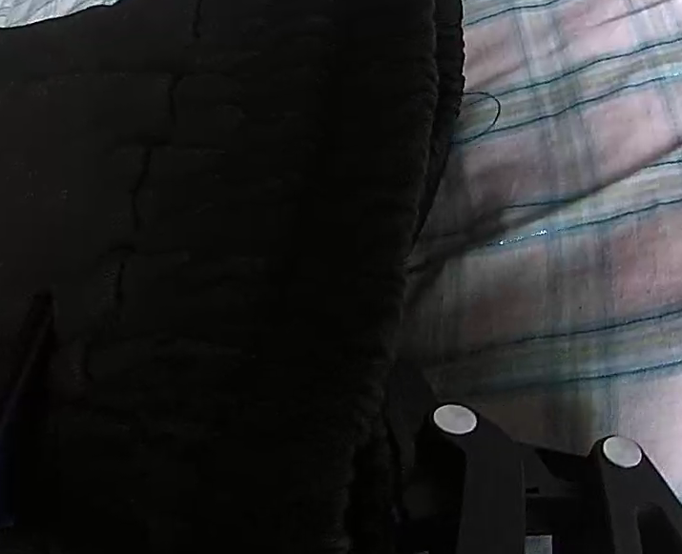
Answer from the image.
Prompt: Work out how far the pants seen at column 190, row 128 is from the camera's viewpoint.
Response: 107 mm

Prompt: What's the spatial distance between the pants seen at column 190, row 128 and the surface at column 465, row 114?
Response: 76 mm

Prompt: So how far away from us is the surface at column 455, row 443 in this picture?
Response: 80 mm

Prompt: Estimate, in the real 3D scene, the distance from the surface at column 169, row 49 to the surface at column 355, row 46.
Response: 43 mm

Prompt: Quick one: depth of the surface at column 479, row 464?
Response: 76 mm

